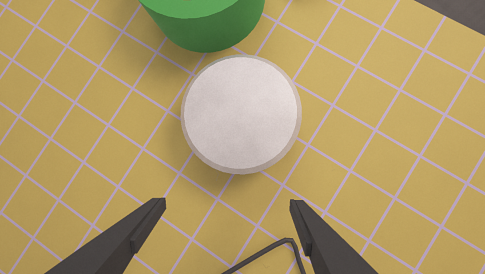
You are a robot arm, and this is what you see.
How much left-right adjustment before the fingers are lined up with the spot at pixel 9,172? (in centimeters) left 20.0 cm
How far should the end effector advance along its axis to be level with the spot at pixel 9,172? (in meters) 0.067 m
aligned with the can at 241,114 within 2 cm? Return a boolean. false
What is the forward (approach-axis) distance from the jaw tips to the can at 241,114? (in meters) 0.036 m
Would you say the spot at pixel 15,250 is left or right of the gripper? left
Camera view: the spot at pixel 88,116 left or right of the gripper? left
